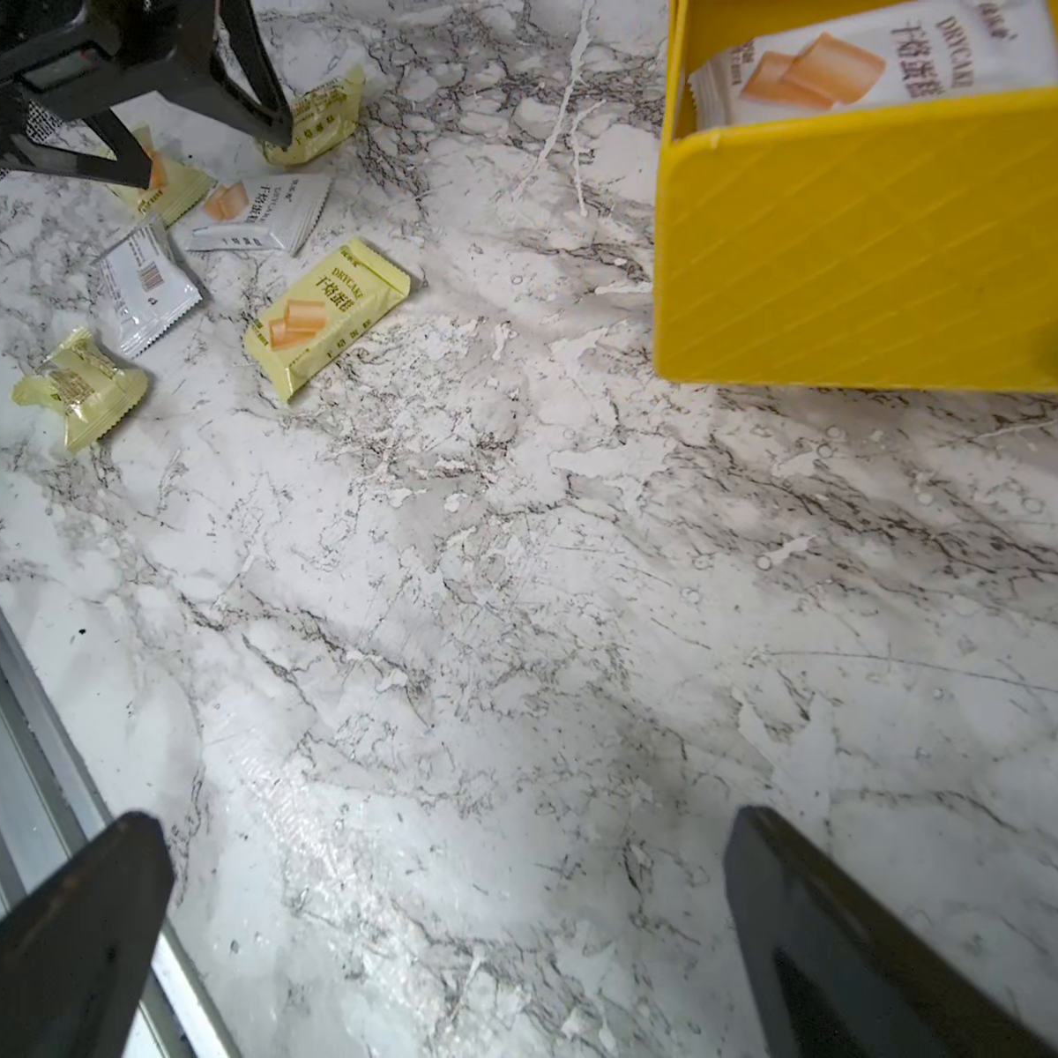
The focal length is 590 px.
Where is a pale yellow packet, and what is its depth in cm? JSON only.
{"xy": [339, 299], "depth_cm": 30.4}
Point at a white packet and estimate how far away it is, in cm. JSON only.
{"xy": [264, 214], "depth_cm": 37.7}
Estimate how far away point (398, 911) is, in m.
0.199
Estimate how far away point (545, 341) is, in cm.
27.8
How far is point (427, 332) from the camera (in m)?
0.301
